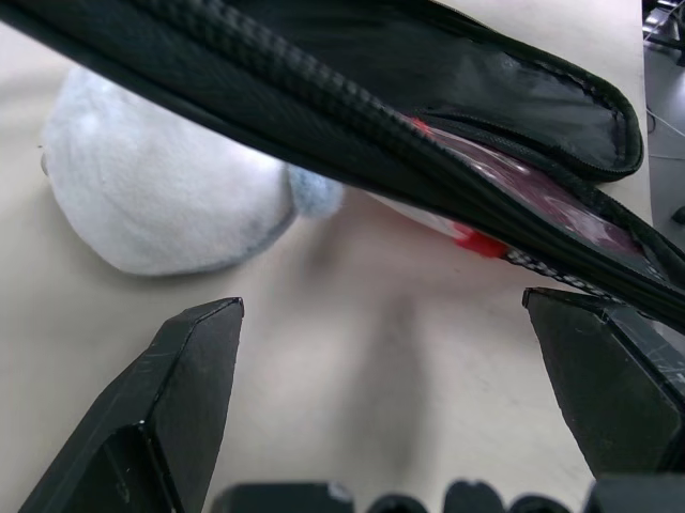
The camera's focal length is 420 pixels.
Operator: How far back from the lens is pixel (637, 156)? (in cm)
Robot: 19.8 cm.
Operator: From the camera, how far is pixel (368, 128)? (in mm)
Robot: 51 mm.
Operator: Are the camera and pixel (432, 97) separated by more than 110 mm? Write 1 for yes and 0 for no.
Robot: 1
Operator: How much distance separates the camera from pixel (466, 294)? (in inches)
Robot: 6.0 in.
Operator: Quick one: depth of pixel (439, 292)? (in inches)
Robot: 5.9 in.
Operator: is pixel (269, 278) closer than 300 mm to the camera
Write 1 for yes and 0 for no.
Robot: 1
